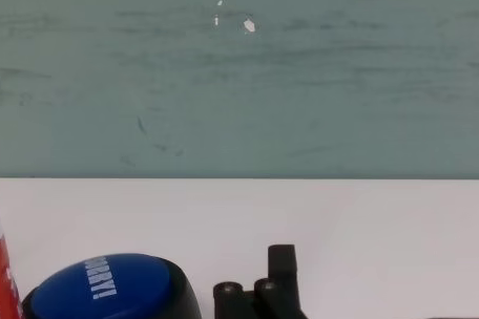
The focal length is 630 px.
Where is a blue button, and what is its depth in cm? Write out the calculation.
Position in the image: (100, 297)
Endpoints: (33, 316), (170, 275)
Size in the image = sqrt((170 - 33)^2 + (316 - 275)^2) = 143 px
Real size: about 6.3 cm
Distance from the camera = focal length * real size / size in the image = 630 * 6.3 / 143 = 27.8 cm
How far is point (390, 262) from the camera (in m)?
0.367
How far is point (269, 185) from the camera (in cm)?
50.4
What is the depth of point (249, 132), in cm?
51.1
